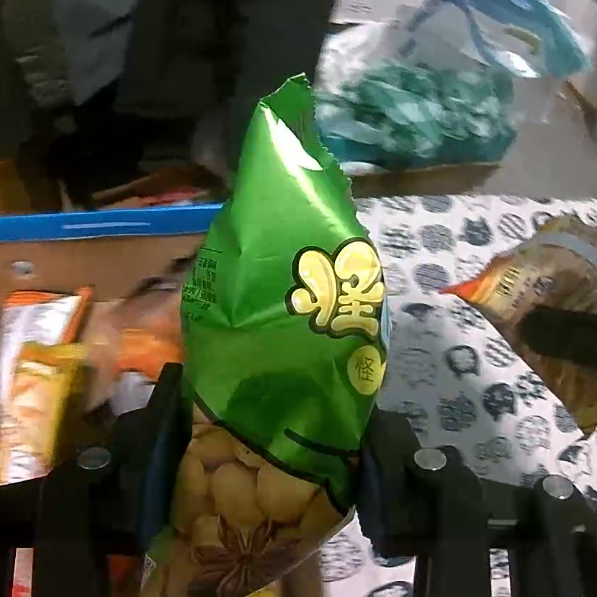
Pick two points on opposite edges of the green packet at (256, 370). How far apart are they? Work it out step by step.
Real size ~ 4.4 cm
Endpoints: (186, 360), (379, 388)
Size in the image = sqrt((379 - 186)**2 + (388 - 360)**2) = 195 px
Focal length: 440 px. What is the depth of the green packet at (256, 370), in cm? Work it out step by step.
Depth = focal length * real size / size in the image = 440 * 4.4 / 195 = 9.9 cm
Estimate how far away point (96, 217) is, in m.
0.286
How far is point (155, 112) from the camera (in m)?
0.580
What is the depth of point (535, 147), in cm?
118.3
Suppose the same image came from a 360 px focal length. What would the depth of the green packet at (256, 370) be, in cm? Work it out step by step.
Depth = focal length * real size / size in the image = 360 * 4.4 / 195 = 8.1 cm
